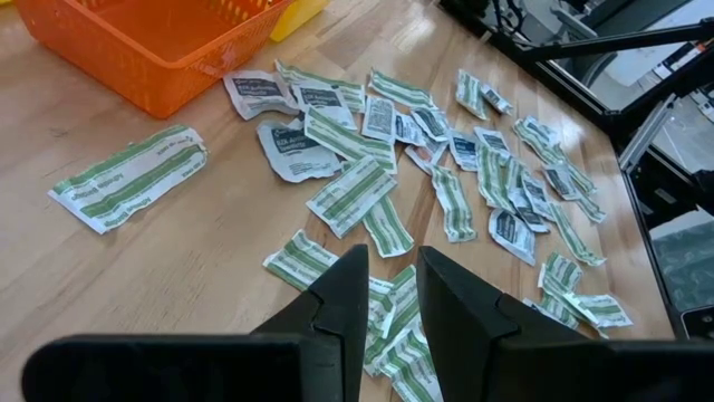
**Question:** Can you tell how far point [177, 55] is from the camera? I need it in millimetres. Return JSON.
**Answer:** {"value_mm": 272}

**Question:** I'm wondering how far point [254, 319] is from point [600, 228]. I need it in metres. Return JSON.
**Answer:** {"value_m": 0.450}

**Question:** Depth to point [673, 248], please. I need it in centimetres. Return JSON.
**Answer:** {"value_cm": 230.2}

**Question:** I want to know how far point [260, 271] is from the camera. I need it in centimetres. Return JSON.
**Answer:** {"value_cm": 21.0}

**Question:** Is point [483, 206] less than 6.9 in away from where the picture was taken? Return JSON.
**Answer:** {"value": false}

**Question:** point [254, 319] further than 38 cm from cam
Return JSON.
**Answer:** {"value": false}

